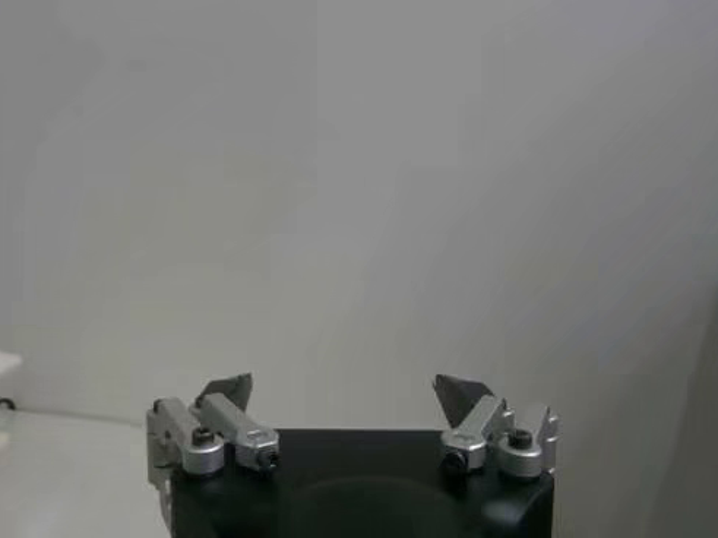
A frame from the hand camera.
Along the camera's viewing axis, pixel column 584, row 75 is 0.536 m out.
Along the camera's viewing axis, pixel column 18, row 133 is 0.570 m out.
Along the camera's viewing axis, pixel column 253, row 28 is 0.538 m out.
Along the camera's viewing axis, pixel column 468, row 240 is 0.573 m out.
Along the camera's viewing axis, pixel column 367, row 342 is 0.599 m out.
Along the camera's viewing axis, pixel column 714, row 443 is 0.617 m out.
